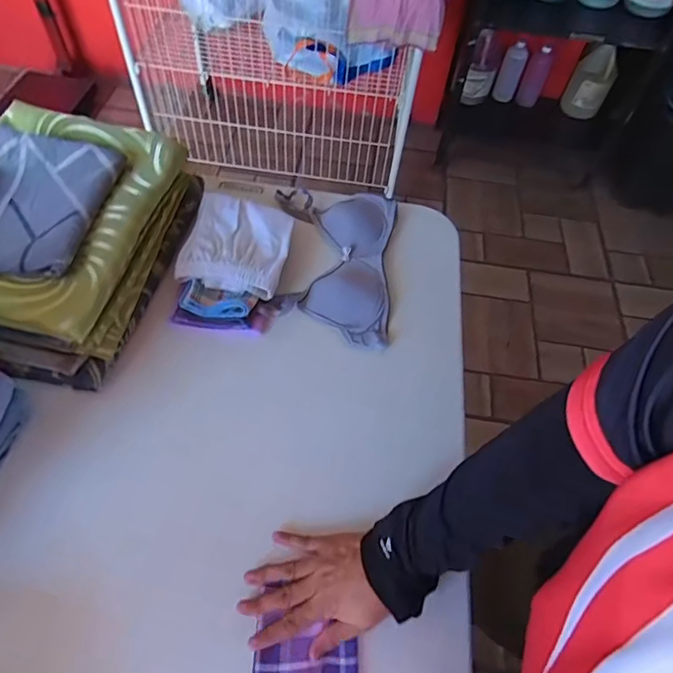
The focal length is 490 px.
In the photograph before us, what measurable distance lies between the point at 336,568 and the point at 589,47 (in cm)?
193.0

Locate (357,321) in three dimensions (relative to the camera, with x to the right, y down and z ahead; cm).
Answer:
(2.9, -2.2, 68.3)

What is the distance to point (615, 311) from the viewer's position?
1.625 metres

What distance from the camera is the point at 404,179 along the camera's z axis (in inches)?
75.94

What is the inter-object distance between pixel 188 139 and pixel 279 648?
170.6 centimetres

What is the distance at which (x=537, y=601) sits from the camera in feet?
1.147

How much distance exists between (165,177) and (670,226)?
1977mm

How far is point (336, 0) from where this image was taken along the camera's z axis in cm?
127.9

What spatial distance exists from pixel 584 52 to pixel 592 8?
0.227 m

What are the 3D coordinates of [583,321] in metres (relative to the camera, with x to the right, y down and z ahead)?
(0.803, -0.051, 1.600)

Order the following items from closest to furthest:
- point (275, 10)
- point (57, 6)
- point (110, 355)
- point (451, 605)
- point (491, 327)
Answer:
point (451, 605), point (110, 355), point (275, 10), point (491, 327), point (57, 6)

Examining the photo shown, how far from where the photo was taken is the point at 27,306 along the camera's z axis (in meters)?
0.540

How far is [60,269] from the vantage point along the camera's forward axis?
1.835 feet

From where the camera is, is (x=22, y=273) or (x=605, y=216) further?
(x=605, y=216)

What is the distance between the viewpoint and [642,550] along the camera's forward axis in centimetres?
24.1

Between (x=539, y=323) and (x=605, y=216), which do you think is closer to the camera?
(x=539, y=323)

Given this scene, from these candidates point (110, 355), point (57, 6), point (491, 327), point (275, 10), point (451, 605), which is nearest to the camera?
point (451, 605)

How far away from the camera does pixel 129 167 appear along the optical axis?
675 millimetres

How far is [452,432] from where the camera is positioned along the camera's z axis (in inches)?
32.52

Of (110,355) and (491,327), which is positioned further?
(491,327)

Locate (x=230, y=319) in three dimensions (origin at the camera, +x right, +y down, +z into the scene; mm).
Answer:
(-140, -23, 651)

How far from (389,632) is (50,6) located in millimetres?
2469

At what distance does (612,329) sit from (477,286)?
1.449ft
